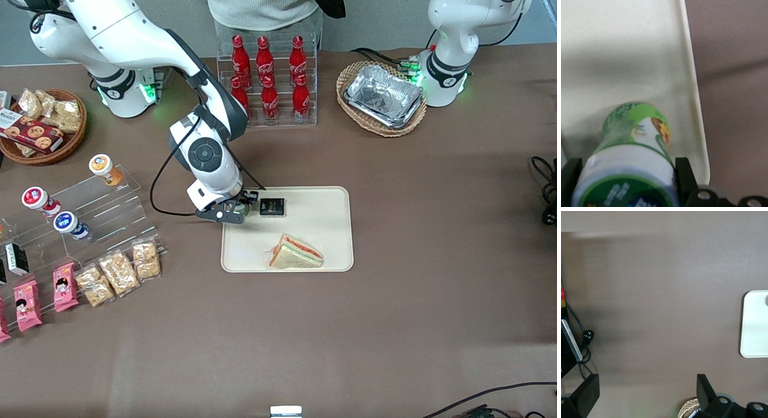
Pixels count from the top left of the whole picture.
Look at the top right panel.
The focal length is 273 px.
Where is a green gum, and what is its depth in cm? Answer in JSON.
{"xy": [630, 179], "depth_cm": 12.4}
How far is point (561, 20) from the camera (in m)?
0.194
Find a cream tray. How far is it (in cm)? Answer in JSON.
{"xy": [595, 10], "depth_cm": 19.2}
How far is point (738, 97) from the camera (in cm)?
21.0
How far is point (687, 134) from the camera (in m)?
0.214
